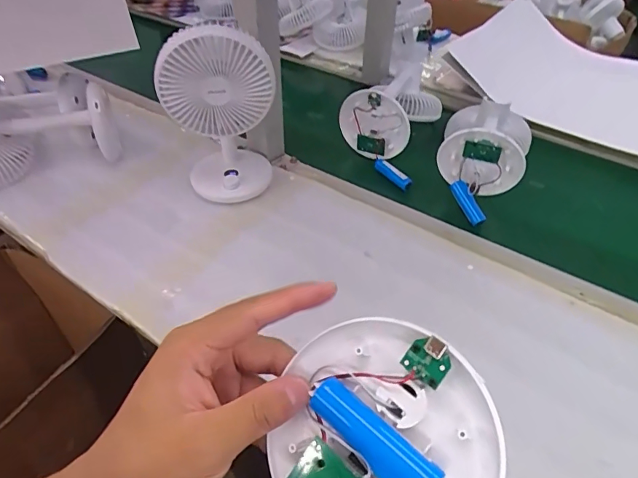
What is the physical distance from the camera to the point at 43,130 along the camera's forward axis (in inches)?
27.41

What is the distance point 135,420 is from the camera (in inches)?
8.80

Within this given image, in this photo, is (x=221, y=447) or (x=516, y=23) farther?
(x=516, y=23)

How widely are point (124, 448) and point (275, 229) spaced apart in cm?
36.8

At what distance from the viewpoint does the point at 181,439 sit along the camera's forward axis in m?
0.212

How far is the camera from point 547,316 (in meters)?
0.486

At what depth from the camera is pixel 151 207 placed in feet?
2.209

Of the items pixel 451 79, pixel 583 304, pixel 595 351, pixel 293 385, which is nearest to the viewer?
pixel 293 385

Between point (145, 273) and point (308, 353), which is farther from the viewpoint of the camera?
point (145, 273)

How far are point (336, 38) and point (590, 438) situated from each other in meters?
0.872

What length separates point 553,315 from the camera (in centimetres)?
48.9

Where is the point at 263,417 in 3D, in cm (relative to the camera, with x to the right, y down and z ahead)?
(-2.6, 8.4, 21.9)

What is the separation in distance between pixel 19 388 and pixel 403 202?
925 mm

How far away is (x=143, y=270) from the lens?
1.855 ft

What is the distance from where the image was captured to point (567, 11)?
4.410ft

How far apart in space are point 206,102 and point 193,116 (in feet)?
0.114

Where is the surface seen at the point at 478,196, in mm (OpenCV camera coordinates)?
(221, -59, 648)

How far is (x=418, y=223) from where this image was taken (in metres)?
0.602

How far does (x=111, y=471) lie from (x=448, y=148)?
1.717 ft

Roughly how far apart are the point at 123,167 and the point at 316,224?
0.376 m

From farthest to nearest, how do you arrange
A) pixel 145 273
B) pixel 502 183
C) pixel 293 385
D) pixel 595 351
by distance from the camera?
pixel 502 183 → pixel 145 273 → pixel 595 351 → pixel 293 385

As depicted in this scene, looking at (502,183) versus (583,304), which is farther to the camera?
(502,183)

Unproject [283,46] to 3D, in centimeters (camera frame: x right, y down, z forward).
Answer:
(-7.8, -42.4, 103.0)
